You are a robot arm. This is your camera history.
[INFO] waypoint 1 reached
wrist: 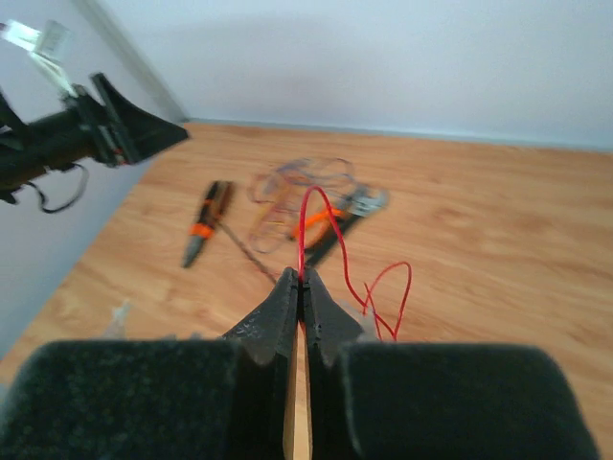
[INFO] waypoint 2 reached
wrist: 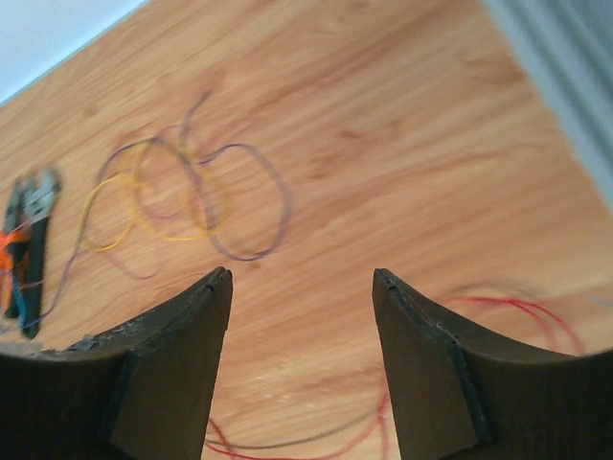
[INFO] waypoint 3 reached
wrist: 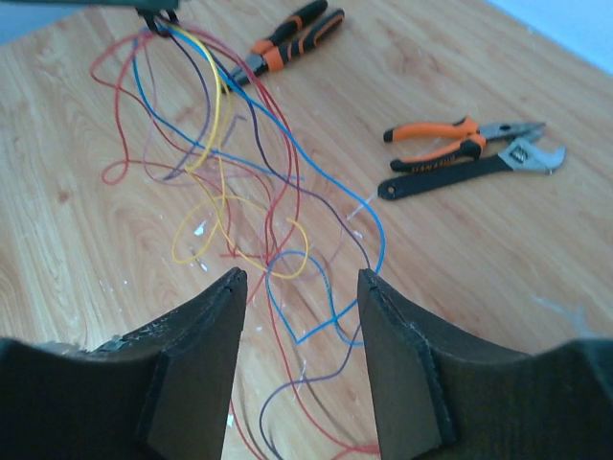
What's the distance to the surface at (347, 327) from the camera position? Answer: 12.7 inches
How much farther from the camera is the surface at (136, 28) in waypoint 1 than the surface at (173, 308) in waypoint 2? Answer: 28.3 inches
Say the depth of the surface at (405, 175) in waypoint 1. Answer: 25.1 inches
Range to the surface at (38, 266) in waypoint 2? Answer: 16.2 inches
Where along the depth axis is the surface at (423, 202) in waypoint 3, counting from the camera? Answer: 14.6 inches
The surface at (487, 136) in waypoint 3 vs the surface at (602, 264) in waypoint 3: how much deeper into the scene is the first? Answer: 2.1 inches
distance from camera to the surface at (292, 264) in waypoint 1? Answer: 24.5 inches
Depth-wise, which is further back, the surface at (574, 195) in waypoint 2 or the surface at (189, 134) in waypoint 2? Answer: the surface at (189, 134) in waypoint 2
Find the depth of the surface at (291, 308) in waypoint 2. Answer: 12.4 inches
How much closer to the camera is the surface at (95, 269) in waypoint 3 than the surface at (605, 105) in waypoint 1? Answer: 4.9 inches
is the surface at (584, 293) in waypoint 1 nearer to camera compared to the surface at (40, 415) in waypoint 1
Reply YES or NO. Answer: NO
